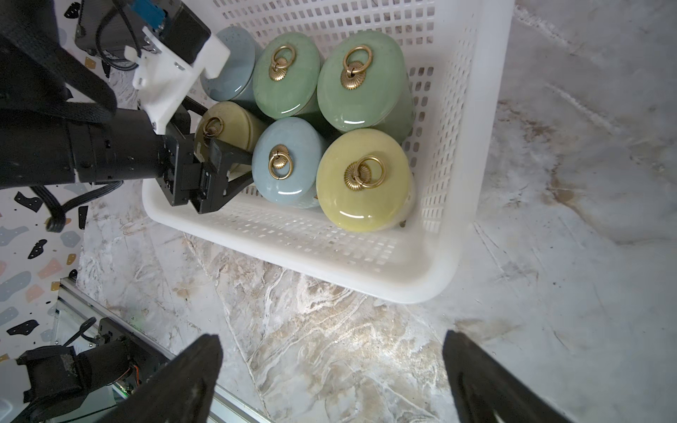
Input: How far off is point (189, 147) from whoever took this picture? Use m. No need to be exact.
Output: Around 0.20 meters.
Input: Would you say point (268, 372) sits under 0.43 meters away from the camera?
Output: Yes.
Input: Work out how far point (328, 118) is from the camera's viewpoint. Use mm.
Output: Looks like 214 millimeters.
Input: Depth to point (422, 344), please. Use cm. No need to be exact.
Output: Point (422, 344) sits about 25 centimeters away.
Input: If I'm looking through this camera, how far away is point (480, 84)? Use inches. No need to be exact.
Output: It's about 6 inches away.
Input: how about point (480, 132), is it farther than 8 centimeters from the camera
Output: Yes.
